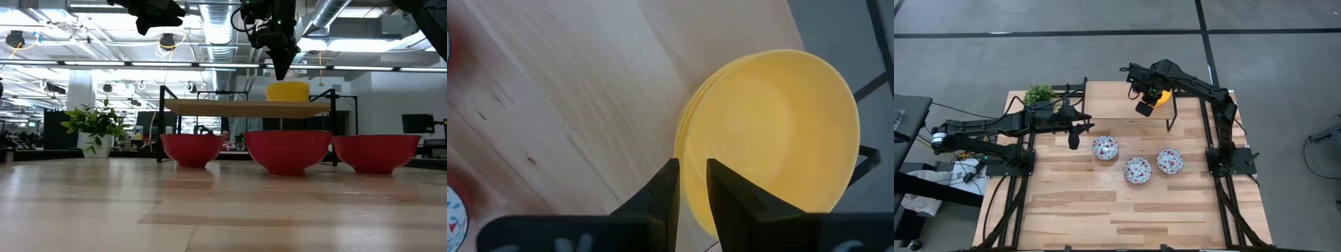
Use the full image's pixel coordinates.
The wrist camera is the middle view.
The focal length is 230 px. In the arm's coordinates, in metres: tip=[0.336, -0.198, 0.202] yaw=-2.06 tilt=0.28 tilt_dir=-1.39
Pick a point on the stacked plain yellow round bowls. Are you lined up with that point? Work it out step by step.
Stacked plain yellow round bowls: at (775, 133)
Going straight down, the gripper lands at: (665, 135)
Error right in the picture ≈ 0.083 m
Error up in the picture ≈ 0.002 m
Picture right, in the arm's axes = (cos(yaw), sin(yaw)) = (cos(-2.06), sin(-2.06)) = (-0.470, -0.883)
Picture up, in the arm's axes = (-sin(yaw), cos(yaw)) = (0.883, -0.470)
Move = error right * picture right + error up * picture up = 0.083 * (-0.470, -0.883) + 0.002 * (0.883, -0.470) = (-0.037, -0.074) m
Target = tip + move = (0.336, -0.198) + (-0.037, -0.074) = (0.299, -0.272) m
Length of the move = sqrt((-0.037)^2 + (-0.074)^2) = 0.083 m
Lined up (within 0.02 m)? 0.083 >= 0.02, so no
